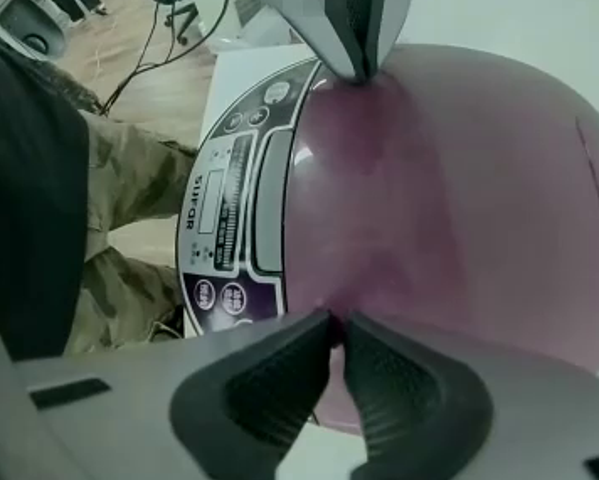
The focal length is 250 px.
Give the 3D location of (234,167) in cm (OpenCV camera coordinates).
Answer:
(-3.9, -4.1, 14.6)

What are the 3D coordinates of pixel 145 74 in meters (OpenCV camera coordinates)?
(-1.151, -1.097, 1.459)

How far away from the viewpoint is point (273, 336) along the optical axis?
94mm

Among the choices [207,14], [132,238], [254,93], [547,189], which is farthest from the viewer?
[132,238]

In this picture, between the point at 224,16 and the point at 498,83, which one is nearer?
the point at 498,83

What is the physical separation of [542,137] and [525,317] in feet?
0.338

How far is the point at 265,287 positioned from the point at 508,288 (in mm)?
121

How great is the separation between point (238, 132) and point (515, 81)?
187 mm

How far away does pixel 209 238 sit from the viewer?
14.6 centimetres

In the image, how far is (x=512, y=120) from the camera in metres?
0.103

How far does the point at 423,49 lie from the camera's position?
12.6 centimetres

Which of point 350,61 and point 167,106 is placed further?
point 167,106

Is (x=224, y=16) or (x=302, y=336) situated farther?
(x=224, y=16)

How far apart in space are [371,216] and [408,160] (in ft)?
0.114

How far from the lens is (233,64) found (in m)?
0.403

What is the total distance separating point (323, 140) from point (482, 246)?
9.8cm

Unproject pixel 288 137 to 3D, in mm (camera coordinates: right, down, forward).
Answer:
(-7, -56, 133)

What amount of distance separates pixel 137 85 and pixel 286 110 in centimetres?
201.6

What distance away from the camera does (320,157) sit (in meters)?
0.125

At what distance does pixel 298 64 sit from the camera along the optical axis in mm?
153

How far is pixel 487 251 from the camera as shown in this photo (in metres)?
0.105

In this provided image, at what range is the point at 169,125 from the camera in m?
1.330

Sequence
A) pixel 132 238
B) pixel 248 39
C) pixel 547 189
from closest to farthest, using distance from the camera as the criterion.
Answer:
pixel 547 189
pixel 248 39
pixel 132 238
